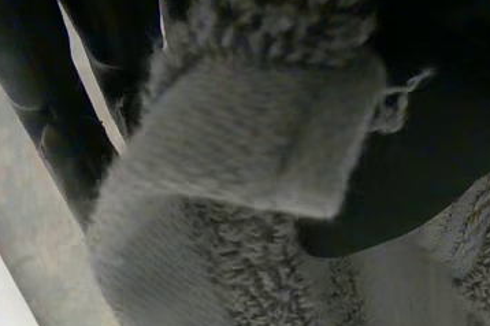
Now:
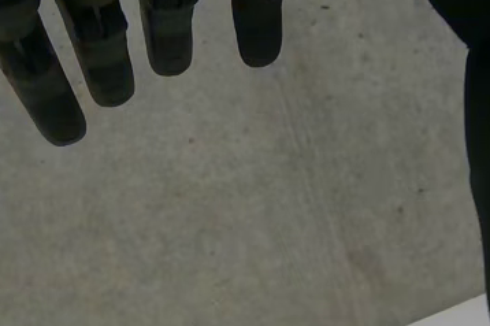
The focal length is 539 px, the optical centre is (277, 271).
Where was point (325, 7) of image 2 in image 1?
out of view
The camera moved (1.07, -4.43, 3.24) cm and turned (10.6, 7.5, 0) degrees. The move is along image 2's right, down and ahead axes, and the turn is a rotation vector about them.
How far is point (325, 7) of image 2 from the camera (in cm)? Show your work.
Match in image 1: out of view, so can't triangulate
Depth ≈ 66.7 cm
